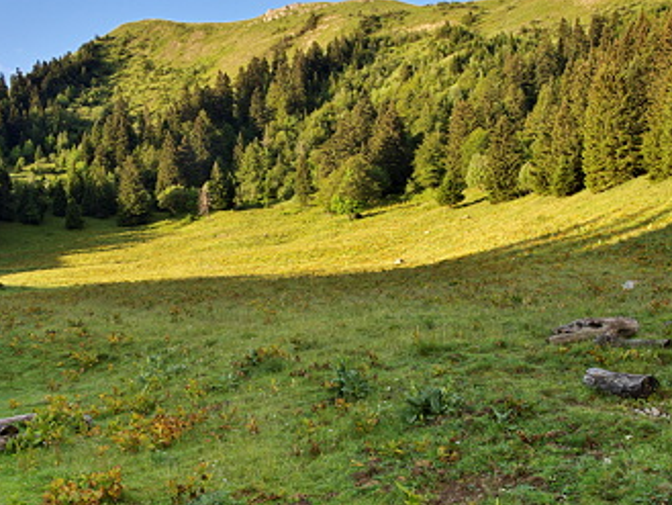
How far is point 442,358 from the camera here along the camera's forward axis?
676 inches

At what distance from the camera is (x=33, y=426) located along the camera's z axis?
13303 millimetres

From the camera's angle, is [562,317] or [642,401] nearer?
[642,401]

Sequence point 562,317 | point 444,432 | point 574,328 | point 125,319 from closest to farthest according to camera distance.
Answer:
point 444,432 < point 574,328 < point 562,317 < point 125,319

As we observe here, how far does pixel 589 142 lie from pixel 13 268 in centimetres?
7378

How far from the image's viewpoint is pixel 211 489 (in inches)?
397

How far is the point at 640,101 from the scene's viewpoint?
246ft

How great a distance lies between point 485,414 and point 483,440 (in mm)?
1269

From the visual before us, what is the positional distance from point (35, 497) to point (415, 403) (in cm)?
770

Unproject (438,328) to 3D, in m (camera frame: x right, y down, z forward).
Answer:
(3.57, 2.77, 21.46)

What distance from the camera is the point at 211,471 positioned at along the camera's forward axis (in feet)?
36.0

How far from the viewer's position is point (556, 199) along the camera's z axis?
253 ft

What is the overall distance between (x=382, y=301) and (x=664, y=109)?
2018 inches

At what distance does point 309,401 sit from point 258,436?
2258 mm

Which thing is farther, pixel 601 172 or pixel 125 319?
pixel 601 172

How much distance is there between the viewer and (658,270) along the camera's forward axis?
32.1 metres

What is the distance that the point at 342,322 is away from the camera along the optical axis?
969 inches

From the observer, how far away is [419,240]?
6964cm

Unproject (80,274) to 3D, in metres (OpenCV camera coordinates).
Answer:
(-26.93, 2.46, 60.02)

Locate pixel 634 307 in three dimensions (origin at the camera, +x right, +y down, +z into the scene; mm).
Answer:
(10739, 2104, 22557)

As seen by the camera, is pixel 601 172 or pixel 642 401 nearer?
pixel 642 401

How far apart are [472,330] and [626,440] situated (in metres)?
10.4

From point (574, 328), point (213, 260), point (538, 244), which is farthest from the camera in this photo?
point (213, 260)
